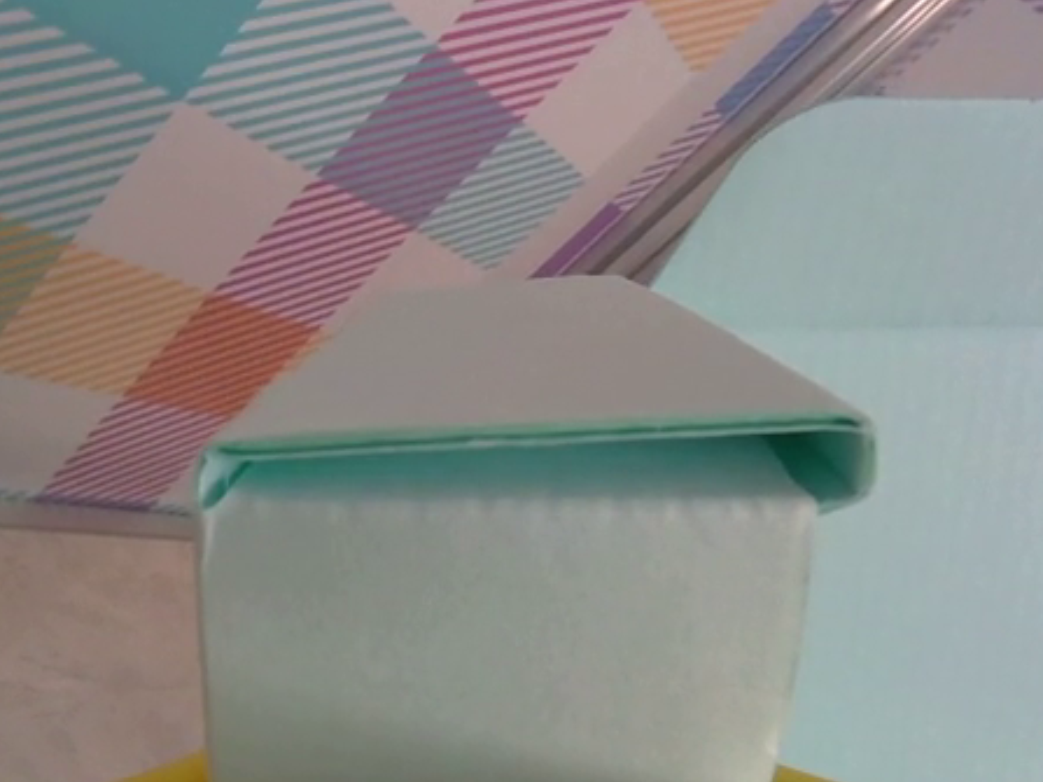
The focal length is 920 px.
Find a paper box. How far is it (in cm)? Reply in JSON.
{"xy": [507, 533], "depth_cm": 5.7}
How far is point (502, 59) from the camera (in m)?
0.47
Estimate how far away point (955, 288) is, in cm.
16.4
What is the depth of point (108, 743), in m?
0.47
